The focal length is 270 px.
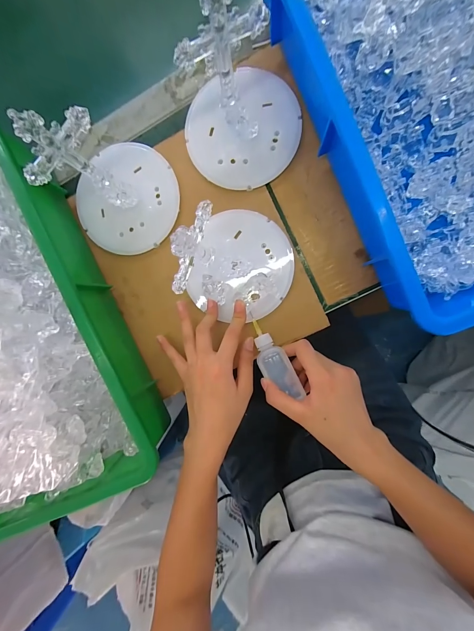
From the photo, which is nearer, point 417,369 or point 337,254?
point 337,254

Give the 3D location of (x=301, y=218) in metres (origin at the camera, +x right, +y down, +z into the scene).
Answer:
(0.076, -0.114, 0.321)

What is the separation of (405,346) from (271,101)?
99.0 cm

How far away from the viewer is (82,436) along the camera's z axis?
295mm

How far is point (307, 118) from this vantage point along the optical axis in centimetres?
31.3

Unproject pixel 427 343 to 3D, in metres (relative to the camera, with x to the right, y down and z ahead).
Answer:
(0.688, 0.102, 0.991)

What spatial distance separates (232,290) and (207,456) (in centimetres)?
18.1

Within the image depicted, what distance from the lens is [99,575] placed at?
0.598 metres

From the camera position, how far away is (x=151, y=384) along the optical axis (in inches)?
13.58

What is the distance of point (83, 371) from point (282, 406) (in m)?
0.218

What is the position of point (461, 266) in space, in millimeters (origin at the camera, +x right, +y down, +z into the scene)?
(212, -46, 258)

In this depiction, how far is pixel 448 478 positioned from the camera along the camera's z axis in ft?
2.605

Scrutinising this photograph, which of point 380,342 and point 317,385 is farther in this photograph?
point 380,342

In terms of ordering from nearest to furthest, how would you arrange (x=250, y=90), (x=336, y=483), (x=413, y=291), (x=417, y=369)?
1. (x=413, y=291)
2. (x=250, y=90)
3. (x=336, y=483)
4. (x=417, y=369)

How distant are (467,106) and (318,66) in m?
0.155

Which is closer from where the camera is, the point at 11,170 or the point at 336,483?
the point at 11,170

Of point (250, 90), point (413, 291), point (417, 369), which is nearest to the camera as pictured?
point (413, 291)

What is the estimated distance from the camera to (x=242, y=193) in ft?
1.062

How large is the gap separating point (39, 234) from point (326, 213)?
0.304 metres

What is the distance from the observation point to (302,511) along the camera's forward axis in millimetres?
370

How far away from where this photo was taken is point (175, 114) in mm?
333

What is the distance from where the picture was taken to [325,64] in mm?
226

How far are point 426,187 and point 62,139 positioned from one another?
1.172ft
